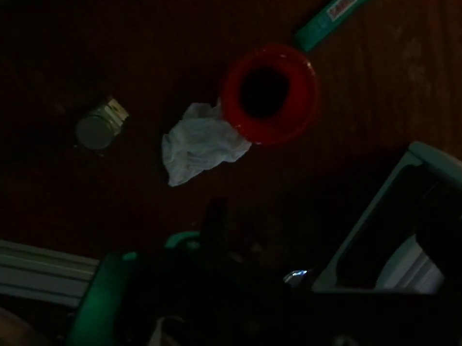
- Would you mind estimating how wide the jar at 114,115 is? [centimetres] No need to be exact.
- 4 centimetres
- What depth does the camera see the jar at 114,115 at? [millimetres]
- 475 millimetres
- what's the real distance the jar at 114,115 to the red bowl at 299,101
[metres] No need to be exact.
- 0.27 metres
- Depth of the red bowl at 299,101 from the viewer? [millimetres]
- 550 millimetres
